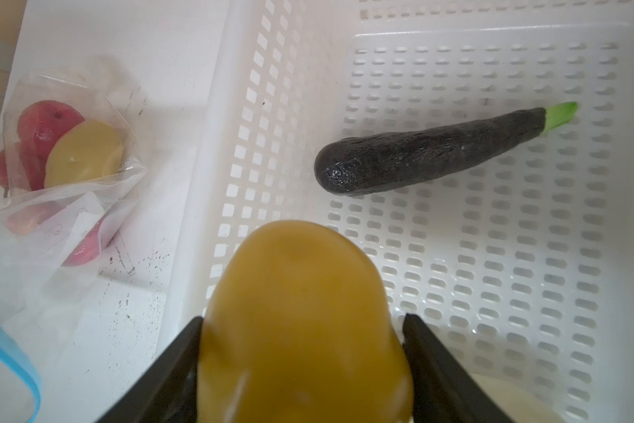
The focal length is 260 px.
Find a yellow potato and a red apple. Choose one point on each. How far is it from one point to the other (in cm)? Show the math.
Yellow potato: pixel (84, 157), depth ≈ 27.0 cm
Red apple: pixel (48, 118), depth ≈ 29.0 cm
Offset across the image ≈ 7.1 cm
Depth offset = 29.0 − 27.0 = 2.0 cm
Distance = √(offset across the image² + depth offset²) = √(7.1² + 2.0²) = 7.4 cm
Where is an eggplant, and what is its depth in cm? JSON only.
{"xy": [387, 161], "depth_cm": 16.8}
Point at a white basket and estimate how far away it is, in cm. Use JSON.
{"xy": [520, 250], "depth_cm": 17.0}
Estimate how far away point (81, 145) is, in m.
0.274
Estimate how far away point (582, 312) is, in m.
0.156
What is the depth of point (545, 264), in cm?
16.5
